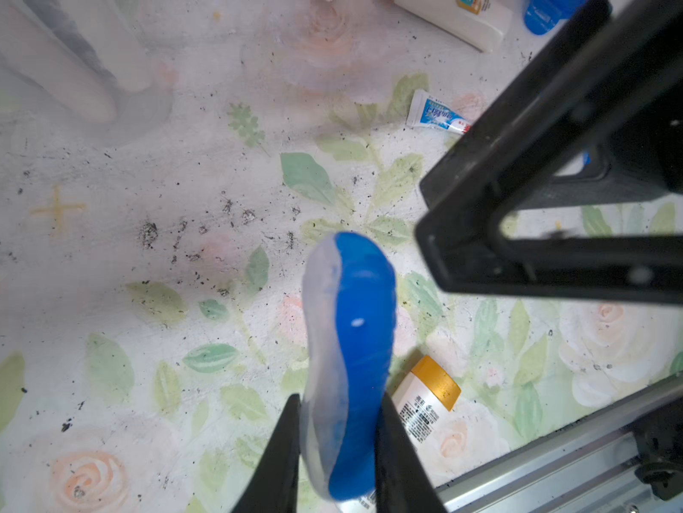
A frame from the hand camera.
Pixel (277,393) vs pixel (387,446): how much deeper into the scene is the first? In cm, please. Roughly is fine. Digits only. -> 15
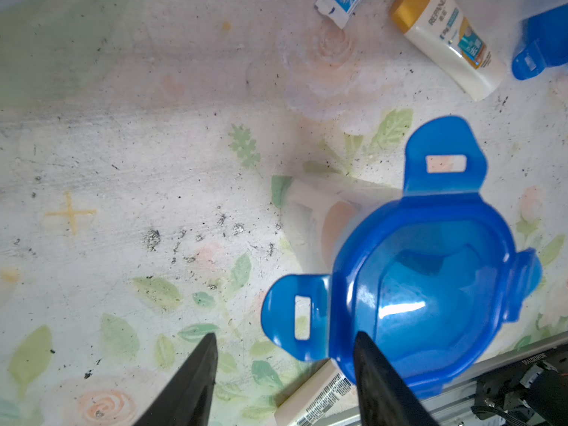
Pixel (210,47) vs pixel (181,389): how much deeper into the scene is the first? In cm, please. Roughly is fine. Digits only. -> 12
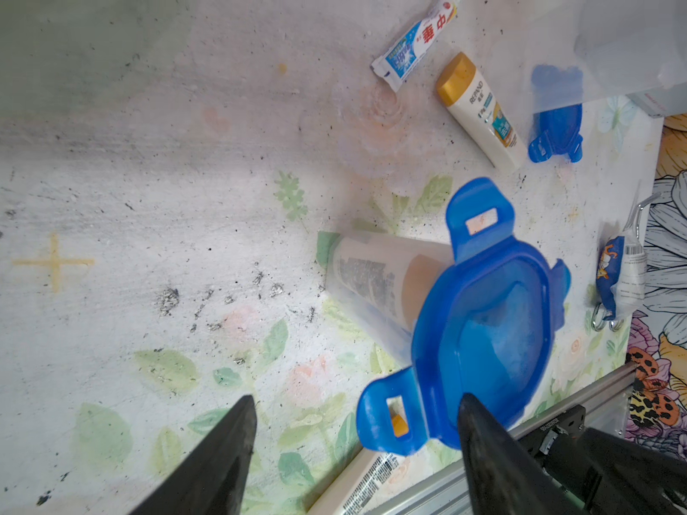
Pixel (90,282) vs pixel (442,336): how much deeper into the scene is the first? In cm, please. Roughly is fine. Digits only. -> 7
